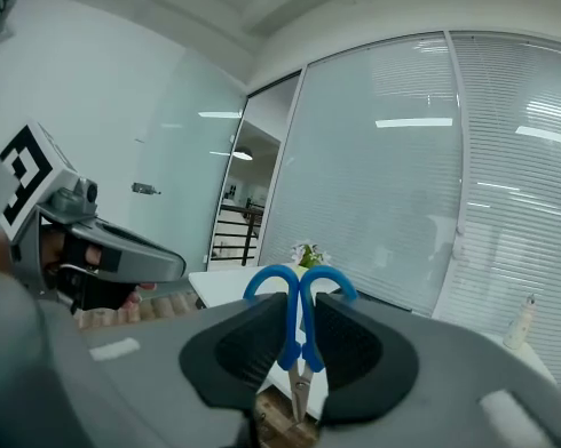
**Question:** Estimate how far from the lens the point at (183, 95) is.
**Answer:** About 129 cm

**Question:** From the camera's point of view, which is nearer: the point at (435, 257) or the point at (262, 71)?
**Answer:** The point at (435, 257)

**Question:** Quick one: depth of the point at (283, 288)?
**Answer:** About 68 cm

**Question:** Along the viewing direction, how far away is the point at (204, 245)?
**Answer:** About 193 cm

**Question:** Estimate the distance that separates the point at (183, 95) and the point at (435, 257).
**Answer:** About 219 cm

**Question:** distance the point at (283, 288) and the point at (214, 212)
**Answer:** About 153 cm

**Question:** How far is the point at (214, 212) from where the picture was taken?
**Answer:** About 194 cm

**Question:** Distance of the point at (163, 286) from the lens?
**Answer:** About 165 cm

